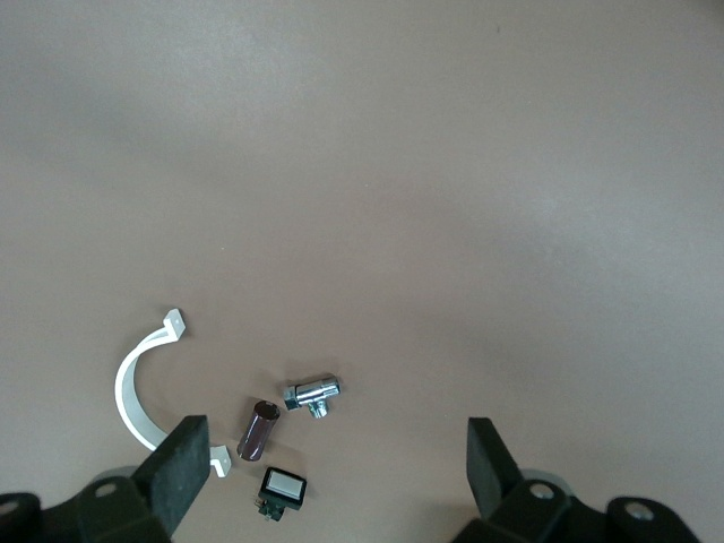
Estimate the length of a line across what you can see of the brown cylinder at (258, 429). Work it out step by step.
Actual size ≈ 6.6 cm
Edge pixels: (246, 460), (270, 403)
Apparent size = sqrt((270 - 246)^2 + (460 - 403)^2) = 62 px
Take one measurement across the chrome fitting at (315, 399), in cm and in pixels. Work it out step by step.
Actual size ≈ 5.6 cm
Edge pixels: (286, 406), (338, 394)
Apparent size = sqrt((338 - 286)^2 + (406 - 394)^2) = 53 px
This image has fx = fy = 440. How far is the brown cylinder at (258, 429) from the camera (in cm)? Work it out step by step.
Depth = focal length * actual size / apparent size = 440 * 6.6 / 62 = 46.8 cm
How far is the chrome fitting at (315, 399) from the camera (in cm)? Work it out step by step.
Depth = focal length * actual size / apparent size = 440 * 5.6 / 53 = 46.5 cm
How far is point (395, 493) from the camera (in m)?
0.524
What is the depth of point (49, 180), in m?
0.412
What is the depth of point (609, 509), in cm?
10.2
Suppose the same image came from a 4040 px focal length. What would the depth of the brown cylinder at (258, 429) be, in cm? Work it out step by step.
Depth = focal length * actual size / apparent size = 4040 * 6.6 / 62 = 430.1 cm
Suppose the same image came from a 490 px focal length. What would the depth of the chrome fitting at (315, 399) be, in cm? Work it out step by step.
Depth = focal length * actual size / apparent size = 490 * 5.6 / 53 = 51.8 cm
